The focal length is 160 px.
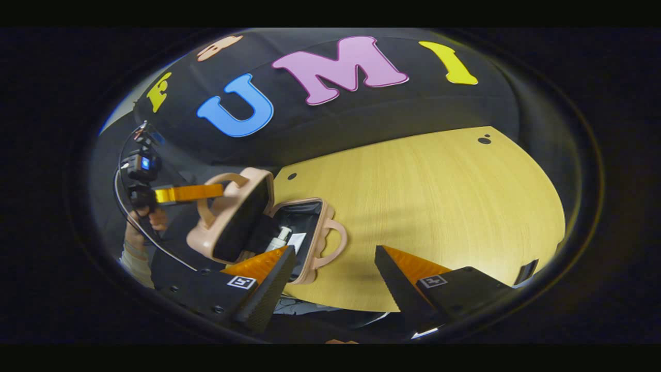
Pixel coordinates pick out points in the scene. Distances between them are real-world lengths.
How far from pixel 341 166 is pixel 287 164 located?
1.039ft

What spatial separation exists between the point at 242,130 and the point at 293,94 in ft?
0.940

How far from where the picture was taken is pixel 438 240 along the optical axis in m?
0.263

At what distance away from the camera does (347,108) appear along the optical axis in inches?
18.58

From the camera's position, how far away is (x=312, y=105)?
465 mm

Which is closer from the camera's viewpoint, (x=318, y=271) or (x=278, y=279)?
(x=278, y=279)

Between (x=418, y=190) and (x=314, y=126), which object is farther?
(x=314, y=126)

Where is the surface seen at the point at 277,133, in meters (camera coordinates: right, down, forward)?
(-0.232, -0.317, 0.588)

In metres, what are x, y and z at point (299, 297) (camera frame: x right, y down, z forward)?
(-0.081, 0.291, 0.318)

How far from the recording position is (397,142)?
546 millimetres

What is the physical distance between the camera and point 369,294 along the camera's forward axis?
0.256m

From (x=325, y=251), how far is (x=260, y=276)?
12.76 inches

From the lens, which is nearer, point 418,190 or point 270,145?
point 418,190

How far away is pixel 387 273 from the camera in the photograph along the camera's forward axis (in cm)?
11.3

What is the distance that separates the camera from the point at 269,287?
75mm

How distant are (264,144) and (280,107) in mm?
228

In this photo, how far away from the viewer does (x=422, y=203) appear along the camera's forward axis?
345 millimetres

